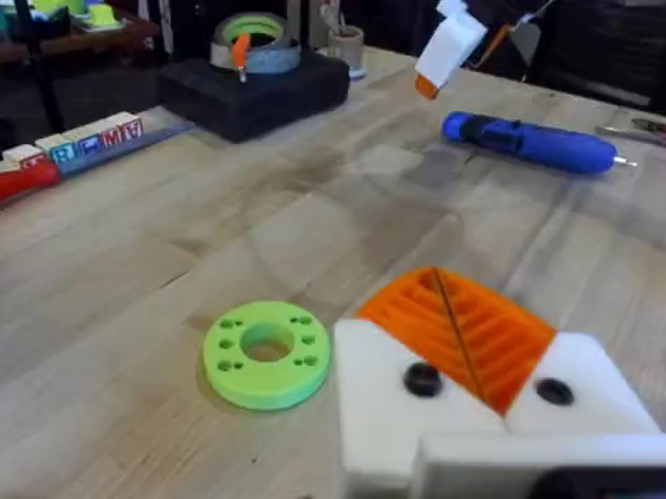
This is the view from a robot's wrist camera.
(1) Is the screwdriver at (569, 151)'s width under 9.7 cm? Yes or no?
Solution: yes
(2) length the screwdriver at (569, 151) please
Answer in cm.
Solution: It comes to about 24.8 cm.
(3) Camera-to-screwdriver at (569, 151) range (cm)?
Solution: Somewhere near 60.0 cm.
